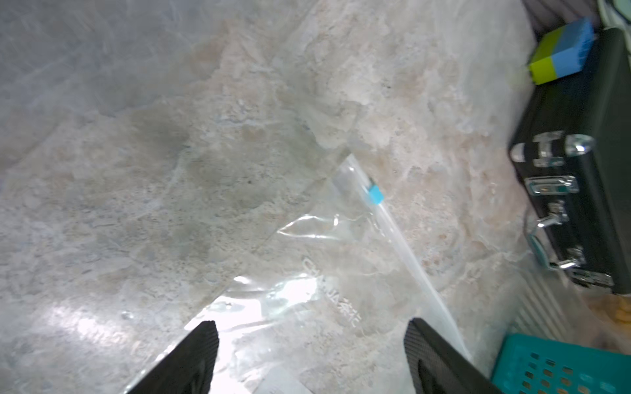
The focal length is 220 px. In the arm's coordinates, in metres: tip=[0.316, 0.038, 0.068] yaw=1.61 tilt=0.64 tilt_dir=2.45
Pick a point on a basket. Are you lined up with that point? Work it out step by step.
Basket: at (540, 365)
Where the gripper would land, going straight down: (271, 280)
Error right in the picture: about 0.291 m
Error up in the picture: about -0.122 m
Picture right, in the arm's axes = (cos(yaw), sin(yaw)) = (cos(1.61), sin(1.61)) = (-0.039, 0.999)
Picture up, in the arm's axes = (-sin(yaw), cos(yaw)) = (-0.999, -0.039)
Move = error right * picture right + error up * picture up = 0.291 * (-0.039, 0.999) + (-0.122) * (-0.999, -0.039) = (0.111, 0.295) m
Goal = tip + move = (0.316, 0.038) + (0.111, 0.295) = (0.427, 0.333) m
Distance to move = sqrt(0.111^2 + 0.295^2) = 0.315 m
Lined up (within 0.02 m)? 0.315 >= 0.02, so no
